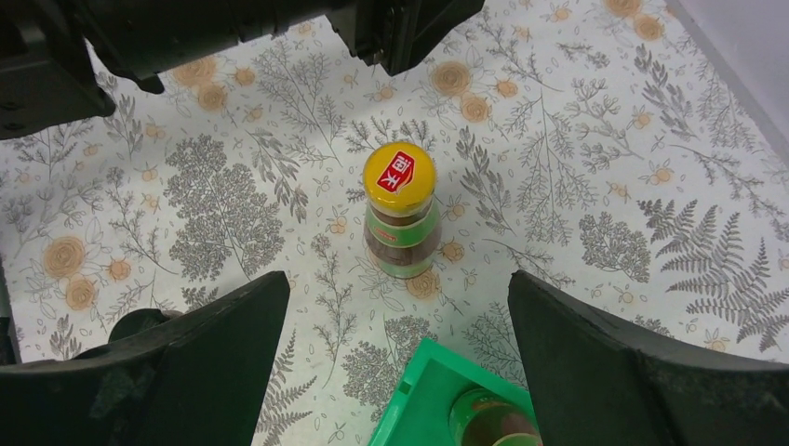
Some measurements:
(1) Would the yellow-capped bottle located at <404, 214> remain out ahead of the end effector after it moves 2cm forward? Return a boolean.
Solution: true
